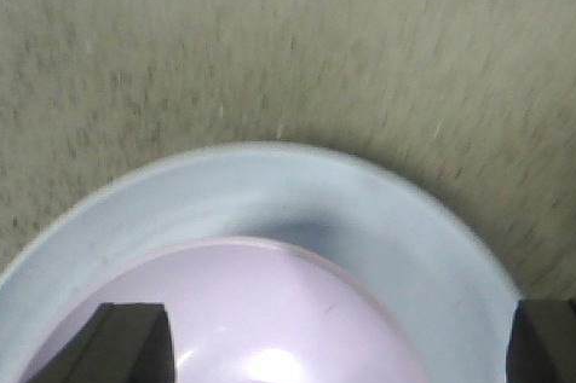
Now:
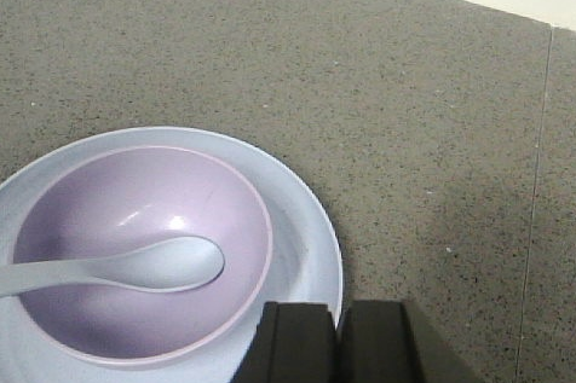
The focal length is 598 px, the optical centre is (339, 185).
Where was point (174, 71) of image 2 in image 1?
[278, 7]
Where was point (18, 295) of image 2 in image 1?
out of view
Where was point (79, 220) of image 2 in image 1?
hidden
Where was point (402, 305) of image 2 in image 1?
on the gripper
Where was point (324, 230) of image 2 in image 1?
hidden
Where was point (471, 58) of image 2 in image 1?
out of view
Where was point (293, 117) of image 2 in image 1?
[475, 87]
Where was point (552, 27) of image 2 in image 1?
out of view
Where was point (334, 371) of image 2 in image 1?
on the gripper
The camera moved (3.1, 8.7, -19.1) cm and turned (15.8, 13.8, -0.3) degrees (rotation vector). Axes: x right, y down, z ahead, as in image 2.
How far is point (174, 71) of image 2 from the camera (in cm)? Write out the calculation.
Match in image 1: (278, 7)
Lens distortion: small
With the camera's turn undone = (278, 7) rotated by (-15.8, -13.8, 0.3) degrees = (132, 172)
Shift in y = 172 - 71 = 101 px
Pixels from centre = 172 - 185 = -13 px
Depth = (focal length * move down - pixels from centre * move ahead) / shift = (598 * 8.7 - (-13) * (-19.1)) / 101 = (5202.6 - 248.3) / 101 = 4954.3 / 101 = 49.1 cm
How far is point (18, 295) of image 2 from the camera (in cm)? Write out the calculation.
Match in image 1: out of view, so can't triangulate
Depth by eye: about 29.1 cm
